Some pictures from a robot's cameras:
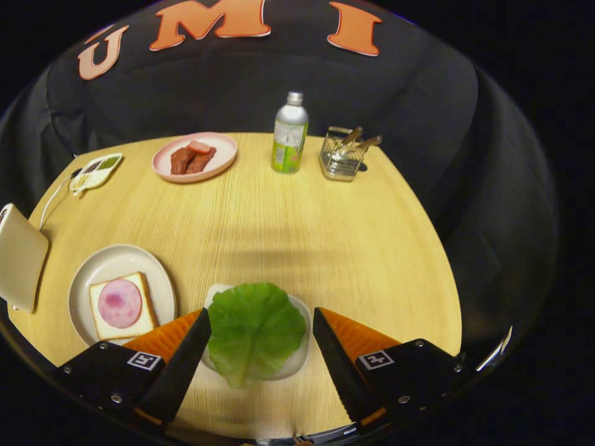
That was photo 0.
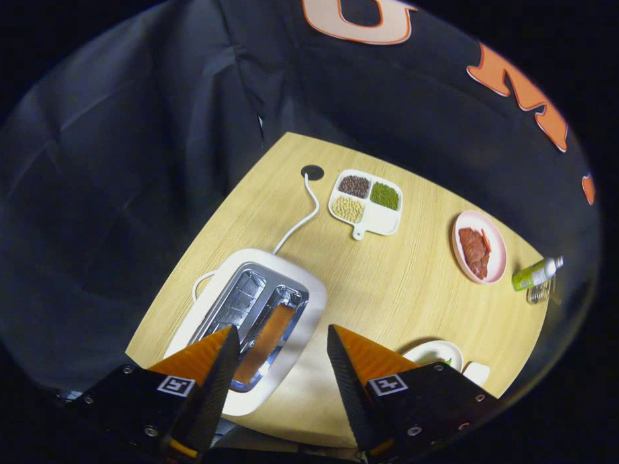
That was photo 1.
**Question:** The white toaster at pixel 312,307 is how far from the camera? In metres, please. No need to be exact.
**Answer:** 0.19

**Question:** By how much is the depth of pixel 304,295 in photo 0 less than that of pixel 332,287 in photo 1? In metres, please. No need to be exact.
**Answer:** 0.12

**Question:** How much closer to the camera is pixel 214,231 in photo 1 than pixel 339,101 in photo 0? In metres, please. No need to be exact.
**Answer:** 0.08

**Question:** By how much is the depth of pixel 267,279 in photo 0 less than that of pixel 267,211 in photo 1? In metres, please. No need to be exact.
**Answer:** 0.18

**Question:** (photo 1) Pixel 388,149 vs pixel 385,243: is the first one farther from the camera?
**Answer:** yes

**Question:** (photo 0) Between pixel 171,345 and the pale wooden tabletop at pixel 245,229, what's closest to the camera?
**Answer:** pixel 171,345

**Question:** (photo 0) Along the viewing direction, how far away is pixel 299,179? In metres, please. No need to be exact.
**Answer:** 0.40

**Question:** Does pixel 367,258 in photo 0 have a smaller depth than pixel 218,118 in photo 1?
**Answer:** yes

